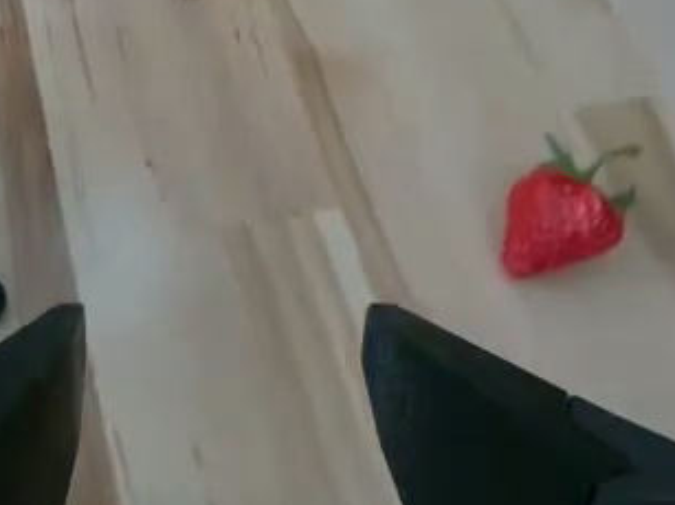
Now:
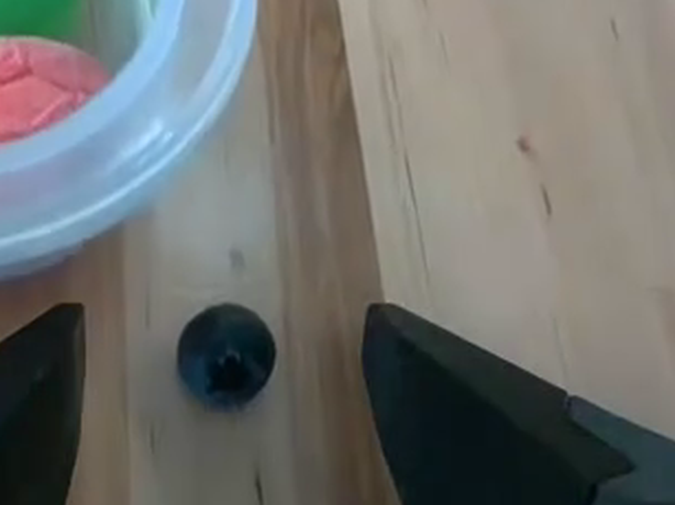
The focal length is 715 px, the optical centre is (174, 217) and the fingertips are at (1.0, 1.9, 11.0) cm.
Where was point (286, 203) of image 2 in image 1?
[15, 220]
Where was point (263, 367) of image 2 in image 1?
out of view
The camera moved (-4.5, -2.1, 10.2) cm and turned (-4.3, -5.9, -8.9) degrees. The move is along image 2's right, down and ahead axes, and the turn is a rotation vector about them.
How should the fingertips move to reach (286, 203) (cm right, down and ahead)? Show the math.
Same point in image 1: (15, 220)
Lens distortion: small
Corrected for the turn = (15, 220) rotated by (4.3, 5.9, 8.9) degrees = (96, 148)
Shift in x = 96 − 286 = -190 px
Pixels from centre = 96 − 174 = -78 px
Depth = (focal length × move right − pixels from centre × move ahead) / shift = (715 × (-4.5) − (-78) × 10.2) / (-190) = (-3217.5 − (-795.6)) / (-190) = -2421.9 / (-190) = 12.7 cm
Right of the camera = (x − centre x) × depth / focal length = (286 − 174) × 12.7 / 715 = 2.0 cm
Down from the camera = (y − centre y) × depth / focal length = (203 − 217) × 12.7 / 715 = -0.2 cm
Offset = (right, down, depth) − fingertips = (2.0, -0.2, 12.7) − (1.0, 1.9, 11.0) = (1.0, -2.1, 1.7) cm
Between the fingers? no
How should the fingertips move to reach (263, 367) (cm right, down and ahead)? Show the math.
Same point in image 1: out of view, so can't triangulate
Estimated depth ≈ 11.1 cm
Right of the camera = (x − centre x) × depth / focal length = (263 − 174) × 11.1 / 715 = 1.4 cm
Down from the camera = (y − centre y) × depth / focal length = (367 − 217) × 11.1 / 715 = 2.3 cm
Offset = (right, down, depth) − fingertips = (1.4, 2.3, 11.1) − (1.0, 1.9, 11.0) = (0.4, 0.4, 0.1) cm
Between the fingers? yes
